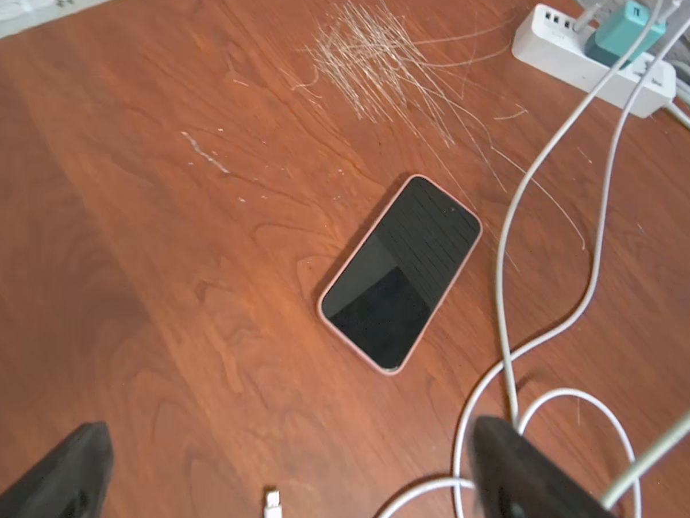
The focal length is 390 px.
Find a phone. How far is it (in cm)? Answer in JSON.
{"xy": [381, 300], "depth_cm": 28.8}
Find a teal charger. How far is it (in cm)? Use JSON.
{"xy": [607, 43], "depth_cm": 36.4}
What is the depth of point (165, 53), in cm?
34.7
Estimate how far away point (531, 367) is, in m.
0.289
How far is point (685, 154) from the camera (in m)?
0.394
